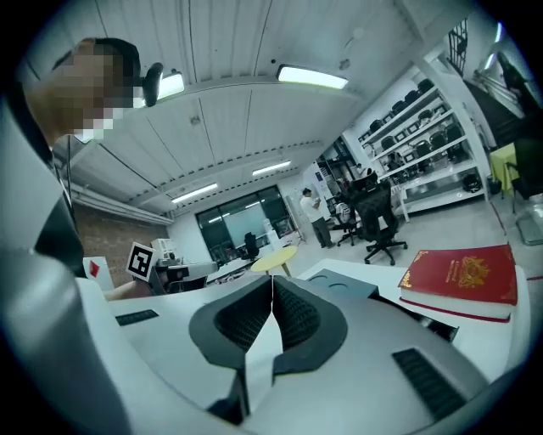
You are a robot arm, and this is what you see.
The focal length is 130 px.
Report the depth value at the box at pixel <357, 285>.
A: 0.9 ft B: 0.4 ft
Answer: A
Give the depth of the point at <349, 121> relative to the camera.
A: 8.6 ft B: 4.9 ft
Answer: A
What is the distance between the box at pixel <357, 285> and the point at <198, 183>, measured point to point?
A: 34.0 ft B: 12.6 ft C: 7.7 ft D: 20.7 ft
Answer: B
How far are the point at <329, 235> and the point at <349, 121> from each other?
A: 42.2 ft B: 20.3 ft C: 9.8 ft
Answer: C
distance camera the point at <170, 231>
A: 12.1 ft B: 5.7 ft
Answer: A
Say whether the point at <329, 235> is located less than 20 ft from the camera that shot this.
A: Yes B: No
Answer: A
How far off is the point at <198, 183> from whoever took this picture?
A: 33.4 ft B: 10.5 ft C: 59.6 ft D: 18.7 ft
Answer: B
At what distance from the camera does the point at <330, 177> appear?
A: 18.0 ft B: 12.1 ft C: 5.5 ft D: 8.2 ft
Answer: A
